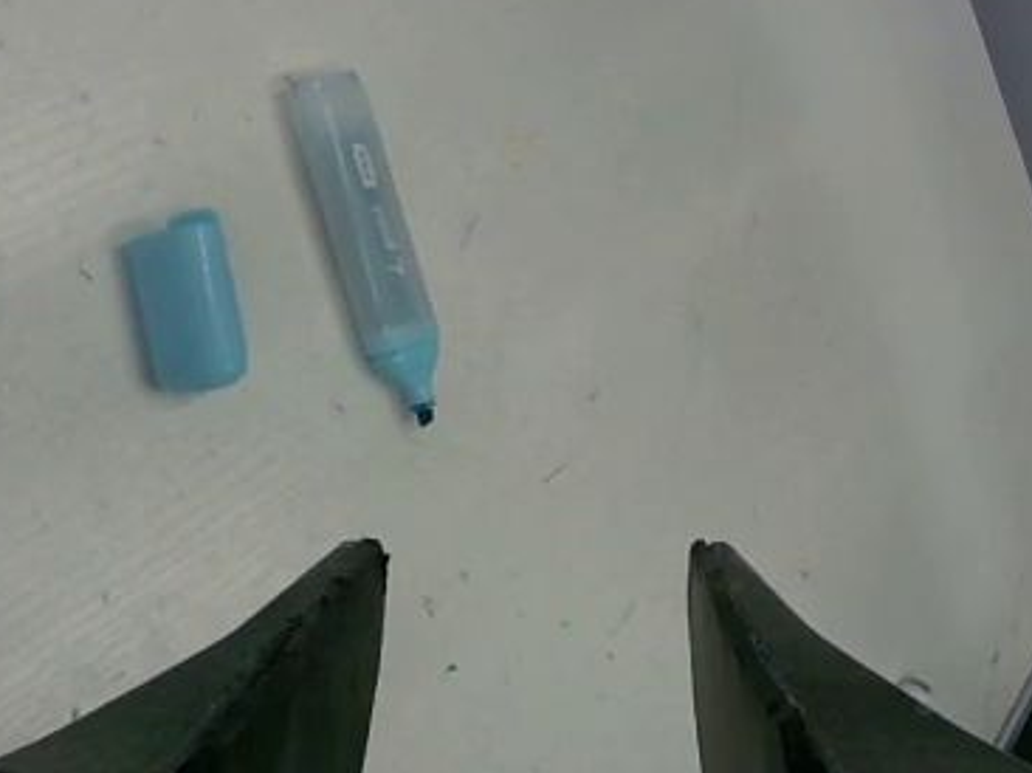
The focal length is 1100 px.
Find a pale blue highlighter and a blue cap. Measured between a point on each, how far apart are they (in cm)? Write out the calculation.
Pale blue highlighter: at (334, 128), depth: about 30.3 cm
Blue cap: at (190, 320), depth: about 26.5 cm
Gap across the image: about 6.0 cm
Depth gap = 30.3 - 26.5 = 3.8 cm
Total distance = sqrt(gap across the image^2 + depth gap^2) = sqrt(6.0^2 + 3.8^2) = 7.1 cm
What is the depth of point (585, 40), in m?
0.39
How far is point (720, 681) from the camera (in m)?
0.12
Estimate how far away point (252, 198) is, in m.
0.30
